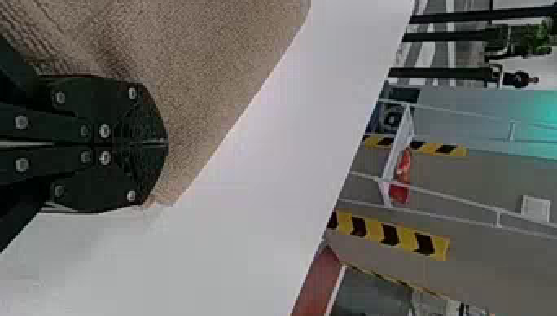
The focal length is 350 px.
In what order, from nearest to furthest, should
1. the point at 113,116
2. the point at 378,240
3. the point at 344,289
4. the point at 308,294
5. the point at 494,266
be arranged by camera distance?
the point at 113,116, the point at 494,266, the point at 378,240, the point at 308,294, the point at 344,289

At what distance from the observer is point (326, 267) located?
2.65 m

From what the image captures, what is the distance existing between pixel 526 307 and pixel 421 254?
655mm

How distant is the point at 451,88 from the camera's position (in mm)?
2514

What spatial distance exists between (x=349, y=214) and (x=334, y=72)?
1.86 meters

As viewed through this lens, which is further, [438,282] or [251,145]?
[438,282]

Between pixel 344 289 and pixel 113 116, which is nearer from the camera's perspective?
pixel 113 116

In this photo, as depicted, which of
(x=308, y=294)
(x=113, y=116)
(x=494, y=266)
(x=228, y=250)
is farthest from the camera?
(x=308, y=294)

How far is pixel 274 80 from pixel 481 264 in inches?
74.83

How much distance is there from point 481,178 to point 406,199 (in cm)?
44.4

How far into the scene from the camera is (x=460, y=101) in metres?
2.41

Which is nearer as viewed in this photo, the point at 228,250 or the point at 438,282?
the point at 228,250

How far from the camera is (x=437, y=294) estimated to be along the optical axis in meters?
2.46

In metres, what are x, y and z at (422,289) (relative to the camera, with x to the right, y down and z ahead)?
(1.016, 0.922, 2.502)

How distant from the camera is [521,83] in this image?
30.419ft

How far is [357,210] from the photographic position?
2.19 metres

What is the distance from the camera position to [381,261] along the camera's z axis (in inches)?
94.02

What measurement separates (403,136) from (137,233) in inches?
78.13

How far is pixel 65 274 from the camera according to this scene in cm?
19.4

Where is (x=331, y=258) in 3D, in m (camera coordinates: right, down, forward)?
(0.402, 0.755, 2.701)

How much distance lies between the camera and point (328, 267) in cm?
268.9

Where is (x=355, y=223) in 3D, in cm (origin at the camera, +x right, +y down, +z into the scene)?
(47.4, 40.2, 217.2)

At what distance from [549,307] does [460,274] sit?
0.45 meters
